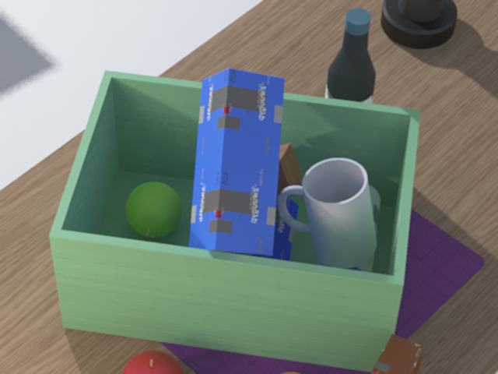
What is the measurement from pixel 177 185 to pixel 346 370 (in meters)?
0.34

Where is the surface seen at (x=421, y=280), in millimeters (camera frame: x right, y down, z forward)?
(209, 114, 1547)

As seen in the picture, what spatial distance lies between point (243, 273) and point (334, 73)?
0.33 metres

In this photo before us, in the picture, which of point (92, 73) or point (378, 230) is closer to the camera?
point (378, 230)

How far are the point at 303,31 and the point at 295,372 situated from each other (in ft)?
1.96

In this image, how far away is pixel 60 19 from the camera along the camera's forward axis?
2930 millimetres

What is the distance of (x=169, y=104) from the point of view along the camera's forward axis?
1544 mm

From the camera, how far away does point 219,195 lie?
1.34 metres

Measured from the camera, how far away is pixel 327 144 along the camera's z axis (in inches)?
61.16

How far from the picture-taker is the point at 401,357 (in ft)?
4.49

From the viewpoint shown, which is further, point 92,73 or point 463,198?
point 92,73

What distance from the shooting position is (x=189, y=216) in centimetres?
160.2

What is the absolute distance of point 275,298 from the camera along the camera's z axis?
1.38 m

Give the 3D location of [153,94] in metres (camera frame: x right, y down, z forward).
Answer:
(-0.115, -0.111, 1.536)

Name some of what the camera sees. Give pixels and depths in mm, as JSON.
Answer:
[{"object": "box", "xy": [237, 164], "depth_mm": 1358}]

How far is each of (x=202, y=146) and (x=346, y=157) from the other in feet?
0.77

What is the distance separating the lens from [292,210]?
5.069ft

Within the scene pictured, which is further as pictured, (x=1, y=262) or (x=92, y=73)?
(x=92, y=73)
